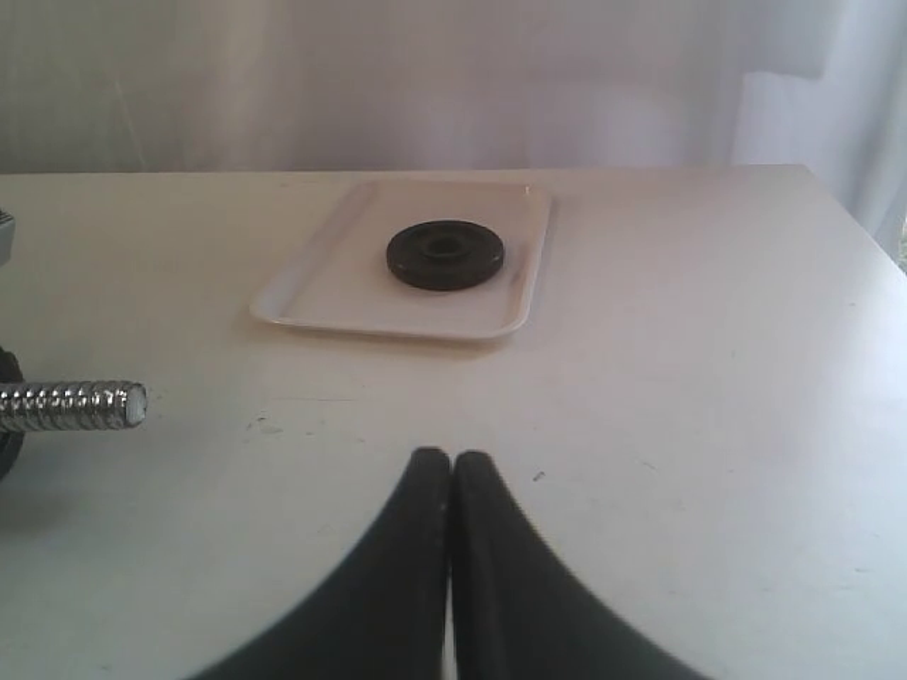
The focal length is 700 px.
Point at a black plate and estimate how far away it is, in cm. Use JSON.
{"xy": [447, 255], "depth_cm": 53.2}
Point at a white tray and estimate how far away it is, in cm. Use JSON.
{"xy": [323, 301], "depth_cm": 52.1}
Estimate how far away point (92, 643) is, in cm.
29.8
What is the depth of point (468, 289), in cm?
52.2
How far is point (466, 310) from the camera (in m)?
0.498
